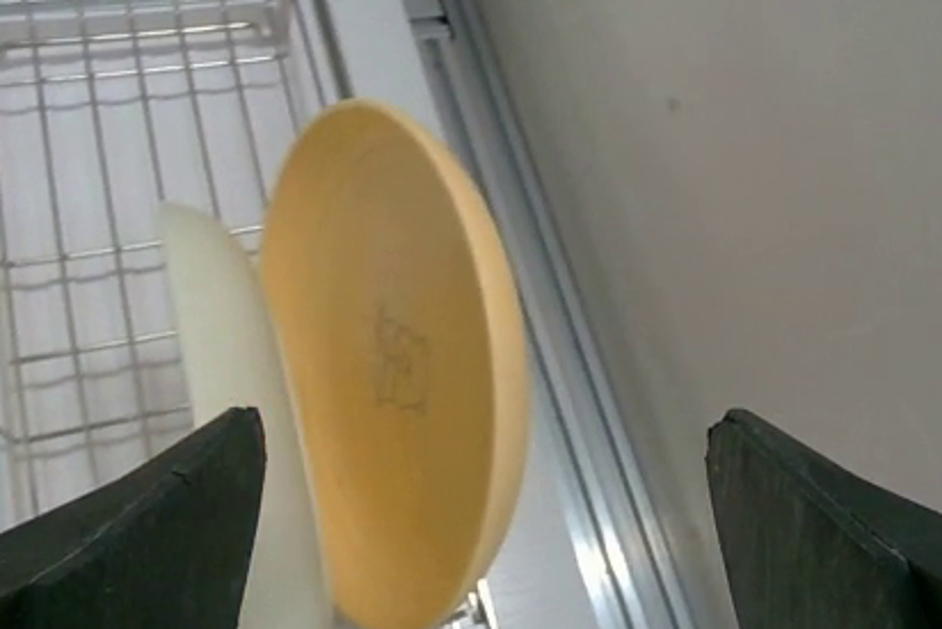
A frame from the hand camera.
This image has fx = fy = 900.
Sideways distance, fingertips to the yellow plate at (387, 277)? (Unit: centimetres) Left by 3.8 centimeters.
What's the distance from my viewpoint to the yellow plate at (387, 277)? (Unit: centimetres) 32.8 centimeters.
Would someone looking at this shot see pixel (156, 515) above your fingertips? No.
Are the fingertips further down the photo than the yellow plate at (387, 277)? Yes.
